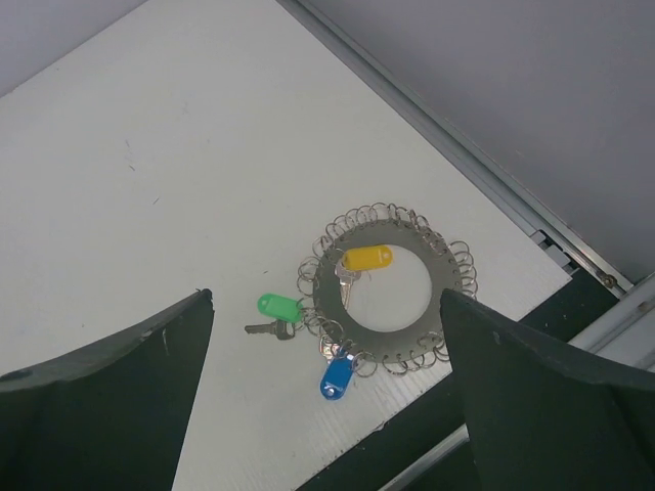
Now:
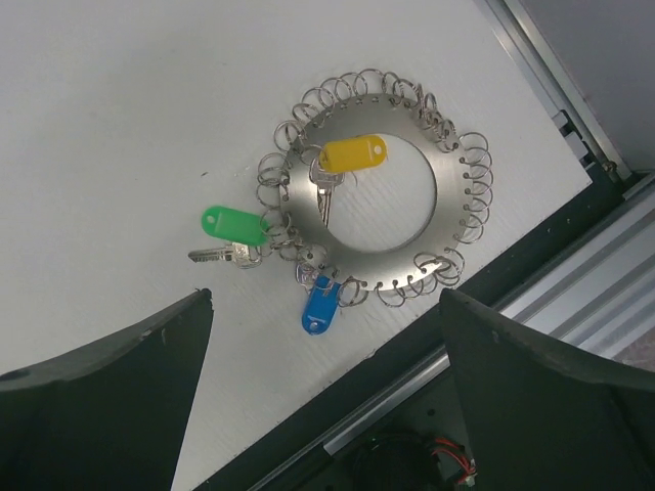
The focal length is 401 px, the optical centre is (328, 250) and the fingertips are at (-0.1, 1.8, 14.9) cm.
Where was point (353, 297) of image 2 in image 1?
[365, 369]
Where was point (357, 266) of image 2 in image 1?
[368, 342]
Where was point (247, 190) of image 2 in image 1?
[291, 283]
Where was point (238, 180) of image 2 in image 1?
[286, 276]
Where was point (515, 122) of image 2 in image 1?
[493, 234]
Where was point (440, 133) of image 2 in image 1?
[432, 243]
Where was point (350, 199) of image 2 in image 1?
[365, 292]
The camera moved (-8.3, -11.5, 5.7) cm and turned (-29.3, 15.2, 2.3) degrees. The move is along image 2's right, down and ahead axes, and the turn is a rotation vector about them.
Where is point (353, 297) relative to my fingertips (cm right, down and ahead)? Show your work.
Same point in image 1: (365, 369)
Lens distortion: small
Corrected for the turn = (365, 369) rotated by (29.3, -15.2, -2.3) degrees = (256, 159)
Shift in y = 159 − 297 = -138 px
Pixels from centre = 159 − 250 = -91 px
Depth = (focal length × move down − pixels from centre × move ahead) / shift = (401 × (-11.5) − (-91) × 5.7) / (-138) = (-4611.5 − (-518.7)) / (-138) = -4092.8 / (-138) = 29.7 cm
Right of the camera = (x − centre x) × depth / focal length = (353 − 328) × 29.7 / 401 = 1.9 cm
Down from the camera = (y − centre y) × depth / focal length = (297 − 250) × 29.7 / 401 = 3.5 cm
From the fingertips = (right, down, depth) − fingertips = (1.9, 3.5, 29.7) − (-0.1, 1.8, 14.9) = (2.0, 1.7, 14.8) cm
Would closing now pinch that exact spot? no
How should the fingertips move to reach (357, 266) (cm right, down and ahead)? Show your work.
Same point in image 1: (368, 342)
Lens distortion: small
Corrected for the turn = (368, 342) rotated by (29.3, -15.2, -2.3) degrees = (258, 131)
Shift in y = 131 − 266 = -135 px
Pixels from centre = 131 − 250 = -119 px
Depth = (focal length × move down − pixels from centre × move ahead) / shift = (401 × (-11.5) − (-119) × 5.7) / (-135) = (-4611.5 − (-678.3)) / (-135) = -3933.2 / (-135) = 29.1 cm
Right of the camera = (x − centre x) × depth / focal length = (357 − 328) × 29.1 / 401 = 2.1 cm
Down from the camera = (y − centre y) × depth / focal length = (266 − 250) × 29.1 / 401 = 1.2 cm
From the fingertips = (right, down, depth) − fingertips = (2.1, 1.2, 29.1) − (-0.1, 1.8, 14.9) = (2.2, -0.6, 14.2) cm
Would closing now pinch that exact spot? no
